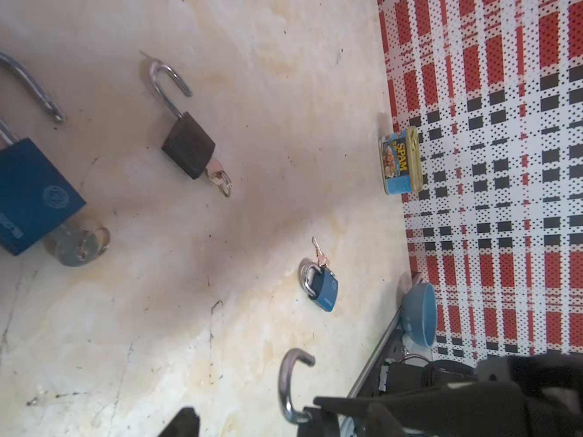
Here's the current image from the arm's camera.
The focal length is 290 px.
<question>Does sliding the small blue padlock located at (320, 287) across to the dark padlock located at (187, 146) bring it closer to the camera or take it farther from the camera?</question>
<answer>Closer</answer>
<question>For avoiding the small blue padlock located at (320, 287), which lateral direction is correct for the gripper?</question>
<answer>Left</answer>
<question>To get to the dark padlock located at (187, 146), must the small blue padlock located at (320, 287) move right or left in the picture?</question>
<answer>Left</answer>
<question>Image-space vertical direction needed to move the dark padlock located at (187, 146) onto the small blue padlock located at (320, 287): up or down?</question>
<answer>Down</answer>
